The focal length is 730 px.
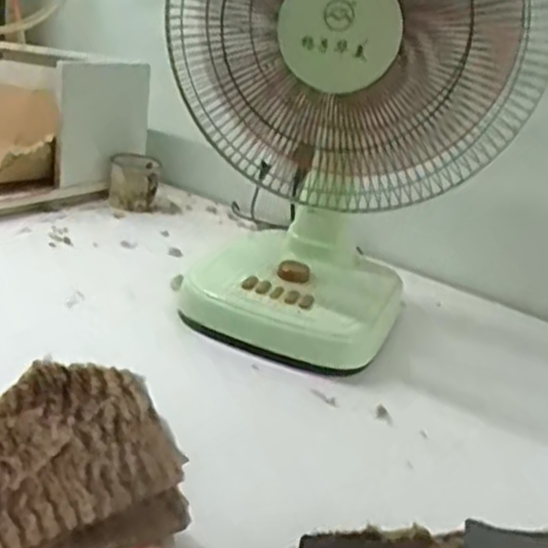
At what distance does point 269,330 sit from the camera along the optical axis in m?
0.835

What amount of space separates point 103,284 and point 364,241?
463mm

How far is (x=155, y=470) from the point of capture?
1.698ft

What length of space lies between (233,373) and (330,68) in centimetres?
34.3

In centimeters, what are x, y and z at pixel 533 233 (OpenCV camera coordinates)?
(40.8, -6.5, 119.5)

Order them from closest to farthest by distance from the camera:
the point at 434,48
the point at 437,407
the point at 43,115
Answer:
1. the point at 434,48
2. the point at 437,407
3. the point at 43,115

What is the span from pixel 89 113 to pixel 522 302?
79.3 cm

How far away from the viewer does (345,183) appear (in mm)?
860

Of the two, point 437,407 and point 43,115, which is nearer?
point 437,407

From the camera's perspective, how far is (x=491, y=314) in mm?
1088

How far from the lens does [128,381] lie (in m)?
0.548

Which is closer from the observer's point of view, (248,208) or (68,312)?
(68,312)

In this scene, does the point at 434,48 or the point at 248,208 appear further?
the point at 248,208

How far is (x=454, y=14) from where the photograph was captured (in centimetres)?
70.8

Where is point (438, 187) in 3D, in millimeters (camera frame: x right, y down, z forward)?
(186, -99, 845)

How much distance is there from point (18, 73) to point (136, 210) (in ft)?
1.340

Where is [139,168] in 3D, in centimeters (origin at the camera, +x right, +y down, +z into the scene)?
(-22.0, -17.1, 117.5)

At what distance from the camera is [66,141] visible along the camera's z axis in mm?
1260

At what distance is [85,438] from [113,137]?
886 millimetres

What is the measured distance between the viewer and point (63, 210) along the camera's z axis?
1.125m

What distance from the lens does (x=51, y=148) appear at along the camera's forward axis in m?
1.103

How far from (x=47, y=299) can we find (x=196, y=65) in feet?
1.094

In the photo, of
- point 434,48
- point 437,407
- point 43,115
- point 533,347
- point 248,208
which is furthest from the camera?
point 43,115
